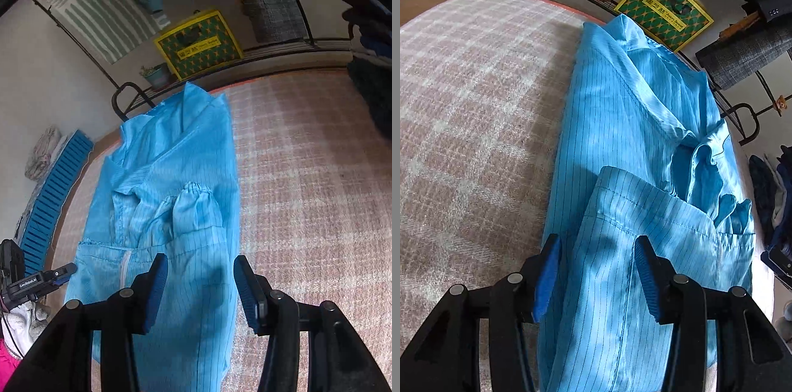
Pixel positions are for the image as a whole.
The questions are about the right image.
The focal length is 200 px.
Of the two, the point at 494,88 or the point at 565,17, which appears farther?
the point at 565,17

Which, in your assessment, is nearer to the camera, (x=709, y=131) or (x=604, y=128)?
(x=604, y=128)

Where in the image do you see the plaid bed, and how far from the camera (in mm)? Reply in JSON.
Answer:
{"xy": [431, 129], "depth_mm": 117}

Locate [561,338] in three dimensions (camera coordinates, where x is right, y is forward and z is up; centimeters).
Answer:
(-2.2, 10.3, -9.0)

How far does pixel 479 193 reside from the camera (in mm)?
127

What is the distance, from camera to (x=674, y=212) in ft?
0.519

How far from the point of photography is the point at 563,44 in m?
0.221

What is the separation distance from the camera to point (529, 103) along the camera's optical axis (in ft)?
0.553

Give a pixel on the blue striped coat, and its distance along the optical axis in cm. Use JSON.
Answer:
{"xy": [629, 152], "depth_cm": 18.9}

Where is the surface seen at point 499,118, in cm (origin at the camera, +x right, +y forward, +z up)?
(-8.3, 14.9, 6.6)

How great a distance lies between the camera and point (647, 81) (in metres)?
0.270

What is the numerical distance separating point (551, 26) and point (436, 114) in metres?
0.230

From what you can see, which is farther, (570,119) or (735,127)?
(735,127)

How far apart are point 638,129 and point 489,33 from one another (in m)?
0.235

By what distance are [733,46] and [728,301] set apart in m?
0.955

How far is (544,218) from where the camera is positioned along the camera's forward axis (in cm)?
14.7

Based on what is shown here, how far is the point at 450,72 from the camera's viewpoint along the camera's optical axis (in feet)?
0.443

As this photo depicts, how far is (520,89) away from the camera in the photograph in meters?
0.168

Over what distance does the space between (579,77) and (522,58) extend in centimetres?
7.7
